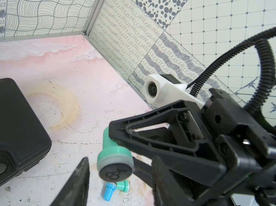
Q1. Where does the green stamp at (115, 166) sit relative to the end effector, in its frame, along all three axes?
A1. Left by 0.2 inches, down by 0.2 inches and forward by 0.1 inches

